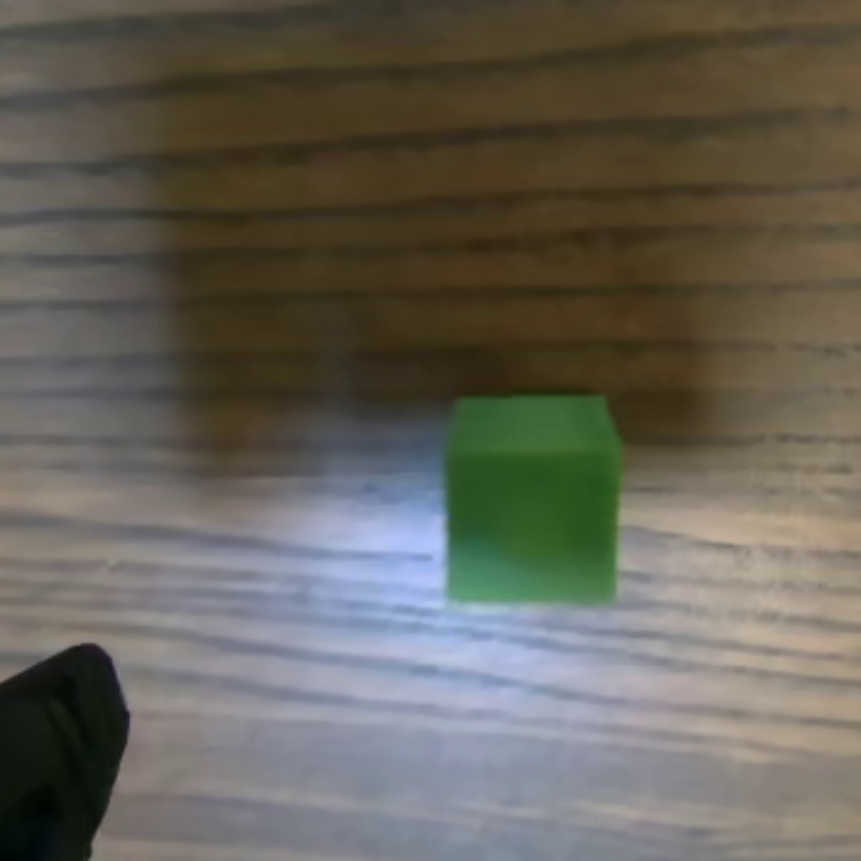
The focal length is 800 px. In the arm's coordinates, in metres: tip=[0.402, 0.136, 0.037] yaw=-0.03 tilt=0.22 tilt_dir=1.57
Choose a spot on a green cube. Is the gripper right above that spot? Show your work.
Green cube: pixel (532, 500)
Spot straight below the gripper: (513, 601)
Error right in the image ≈ 0.002 m
Error up in the image ≈ 0.017 m
Image right, in the arm's axes = (cos(yaw), sin(yaw)) = (cos(-0.03), sin(-0.03)) = (1.000, -0.030)
Image up, in the arm's axes = (-sin(yaw), cos(yaw)) = (0.030, 1.000)
Move = error right × image right + error up × image up = 0.002 × (1.000, -0.030) + 0.017 × (0.030, 1.000) = (0.003, 0.017) m
New position = tip + move = (0.402, 0.136) + (0.003, 0.017) = (0.405, 0.153) m
Distance to move = √(0.003² + 0.017²) = 0.017 m
Lined up (within 0.02 m)? 0.017 < 0.02, so yes
